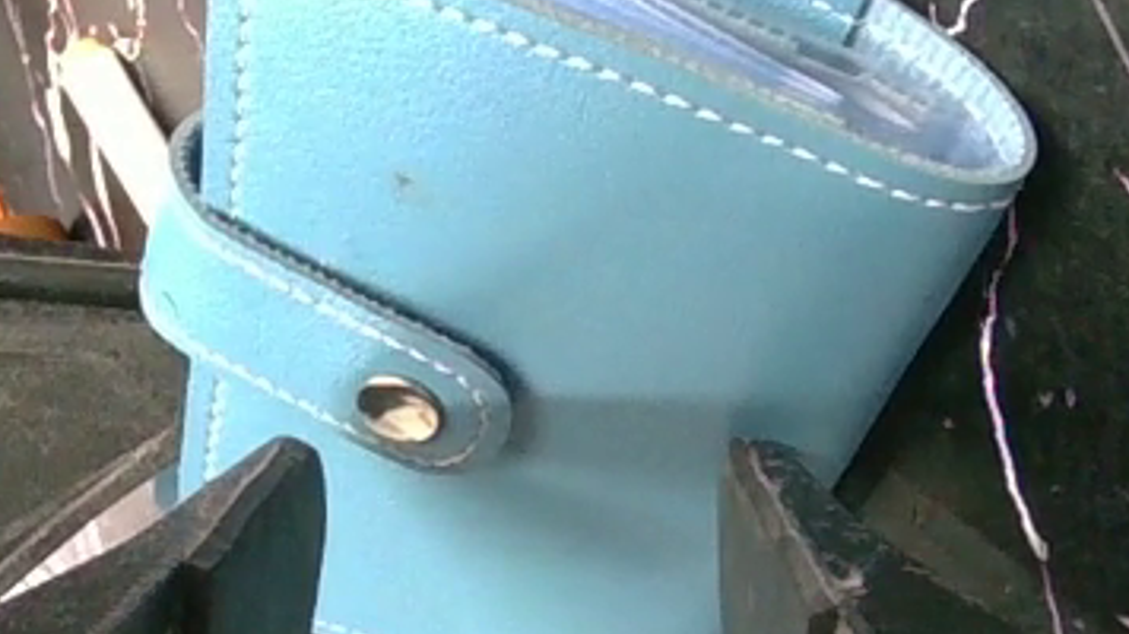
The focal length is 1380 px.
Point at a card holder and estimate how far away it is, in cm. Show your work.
Pixel: (594, 166)
Edge pixels: (203, 104), (851, 445)
Span in pixels = √((851 − 203)² + (445 − 104)²) = 732 px
True span ≈ 7.3 cm
Distance = focal length × true span ÷ span in pixels = 1380 × 7.3 ÷ 732 = 13.8 cm
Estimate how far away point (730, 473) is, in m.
0.130
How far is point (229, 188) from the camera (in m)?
0.135
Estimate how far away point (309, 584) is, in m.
0.137
